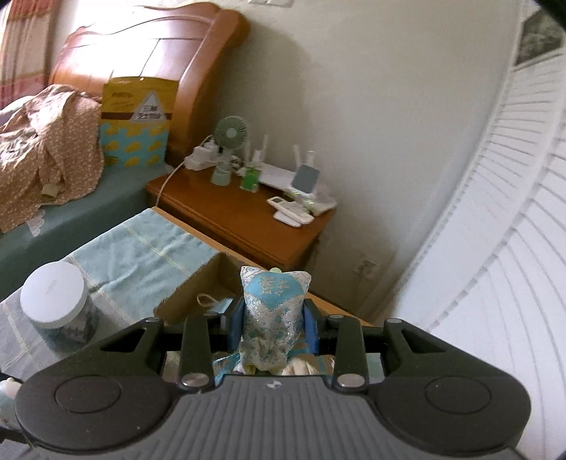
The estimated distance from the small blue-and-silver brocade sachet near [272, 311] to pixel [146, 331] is 59 mm.
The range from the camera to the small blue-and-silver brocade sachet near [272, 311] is 119 mm.
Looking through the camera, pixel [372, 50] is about 608 mm away.
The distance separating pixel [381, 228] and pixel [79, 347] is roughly 891 mm.
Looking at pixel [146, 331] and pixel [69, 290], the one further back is pixel [69, 290].
